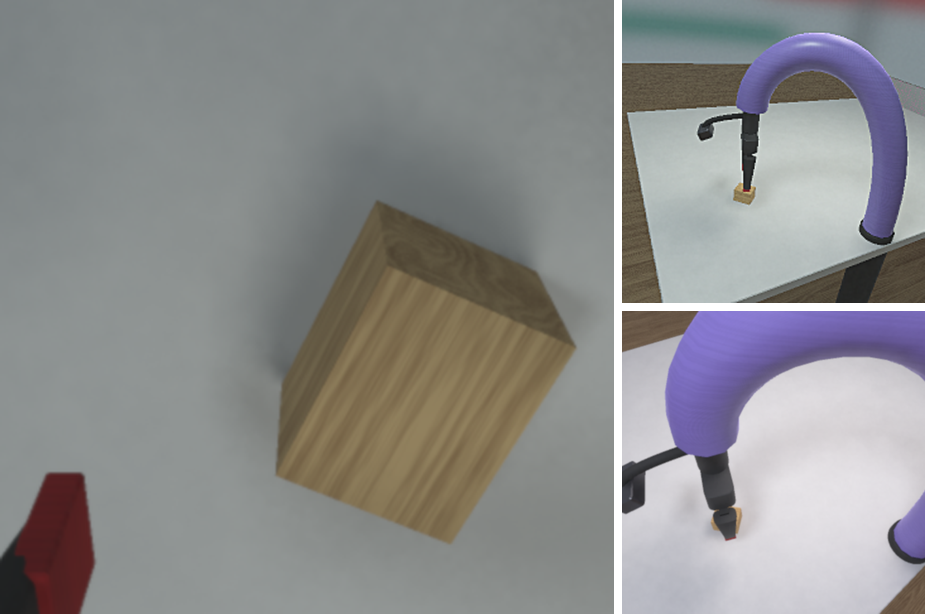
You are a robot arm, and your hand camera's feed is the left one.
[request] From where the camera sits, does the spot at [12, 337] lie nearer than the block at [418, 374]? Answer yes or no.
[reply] No.
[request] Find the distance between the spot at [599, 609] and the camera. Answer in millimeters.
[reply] It's 269 millimeters away.
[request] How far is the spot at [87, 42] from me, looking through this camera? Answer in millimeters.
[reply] Approximately 207 millimeters.
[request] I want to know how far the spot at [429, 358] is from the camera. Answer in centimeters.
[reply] Around 19.5 centimeters.
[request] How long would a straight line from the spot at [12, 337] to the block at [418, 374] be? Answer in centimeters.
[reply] It comes to 10.0 centimeters.
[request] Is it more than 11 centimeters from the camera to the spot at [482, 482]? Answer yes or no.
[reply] Yes.
